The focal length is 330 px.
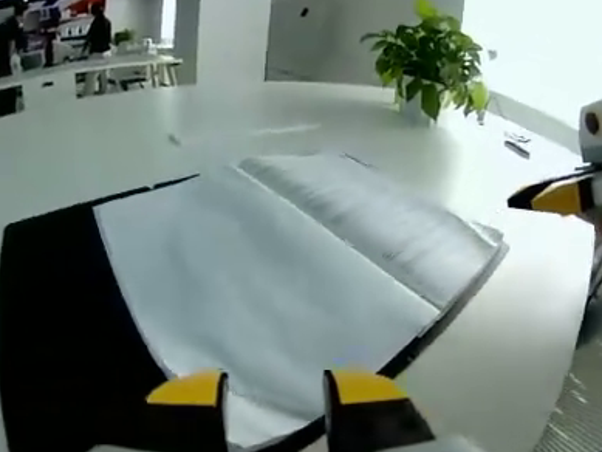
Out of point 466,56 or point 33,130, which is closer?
point 33,130

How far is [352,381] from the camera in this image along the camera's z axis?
99 mm

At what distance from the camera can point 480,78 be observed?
79.3 centimetres

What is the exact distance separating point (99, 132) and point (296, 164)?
39.8cm

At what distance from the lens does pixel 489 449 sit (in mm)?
141

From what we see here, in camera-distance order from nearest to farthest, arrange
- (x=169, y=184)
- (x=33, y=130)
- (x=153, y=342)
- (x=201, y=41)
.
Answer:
(x=153, y=342)
(x=169, y=184)
(x=33, y=130)
(x=201, y=41)

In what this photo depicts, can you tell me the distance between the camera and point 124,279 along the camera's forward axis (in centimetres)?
22.6

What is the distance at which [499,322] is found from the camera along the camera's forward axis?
238 millimetres

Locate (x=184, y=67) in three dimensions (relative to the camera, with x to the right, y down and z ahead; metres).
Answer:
(-1.053, -1.473, 2.625)

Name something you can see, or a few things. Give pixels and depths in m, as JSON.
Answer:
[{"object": "blank page", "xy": [242, 285], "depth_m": 0.239}, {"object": "potted plant", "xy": [434, 67], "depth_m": 0.762}]

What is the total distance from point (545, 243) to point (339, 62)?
10.208 feet

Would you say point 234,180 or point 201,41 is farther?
point 201,41

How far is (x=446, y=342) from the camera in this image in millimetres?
217

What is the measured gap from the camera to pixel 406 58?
809 millimetres

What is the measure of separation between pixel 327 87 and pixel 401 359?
1.204m

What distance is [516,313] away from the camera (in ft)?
0.815

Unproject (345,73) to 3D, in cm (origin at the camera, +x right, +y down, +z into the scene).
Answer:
(46.8, -151.3, 298.5)

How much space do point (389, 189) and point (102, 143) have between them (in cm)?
46.1
